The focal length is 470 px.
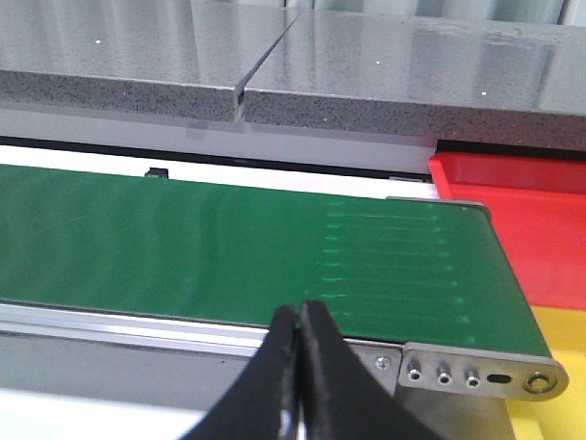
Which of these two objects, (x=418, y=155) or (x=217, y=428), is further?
(x=418, y=155)

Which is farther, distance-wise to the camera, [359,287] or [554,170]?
[554,170]

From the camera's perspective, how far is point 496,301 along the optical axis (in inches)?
10.67

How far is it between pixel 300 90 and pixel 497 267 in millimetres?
292

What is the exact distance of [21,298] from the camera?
260 millimetres

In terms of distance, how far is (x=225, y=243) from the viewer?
31.0cm

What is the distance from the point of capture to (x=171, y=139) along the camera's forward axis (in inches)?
22.04

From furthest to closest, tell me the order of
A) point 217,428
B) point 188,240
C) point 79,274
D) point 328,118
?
point 328,118 > point 188,240 > point 79,274 > point 217,428

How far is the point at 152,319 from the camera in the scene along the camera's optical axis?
25.2 cm

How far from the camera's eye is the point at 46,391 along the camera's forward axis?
291mm

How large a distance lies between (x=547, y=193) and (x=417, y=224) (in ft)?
0.895

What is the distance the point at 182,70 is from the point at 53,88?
0.464 feet

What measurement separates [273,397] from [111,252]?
0.247 meters

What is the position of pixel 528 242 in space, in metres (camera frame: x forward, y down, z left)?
(0.447, 0.021, -0.221)

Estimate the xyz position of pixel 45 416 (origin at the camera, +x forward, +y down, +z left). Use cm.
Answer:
(28.0, 11.4, 14.3)

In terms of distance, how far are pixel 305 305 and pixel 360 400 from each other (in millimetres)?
39

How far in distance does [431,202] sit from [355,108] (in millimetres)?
175

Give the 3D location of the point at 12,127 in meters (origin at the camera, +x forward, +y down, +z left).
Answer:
(0.576, -0.111, 0.337)

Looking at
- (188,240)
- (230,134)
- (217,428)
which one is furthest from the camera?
(230,134)

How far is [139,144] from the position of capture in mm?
570

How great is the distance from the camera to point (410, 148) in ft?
1.736

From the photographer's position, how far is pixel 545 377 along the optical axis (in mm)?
236
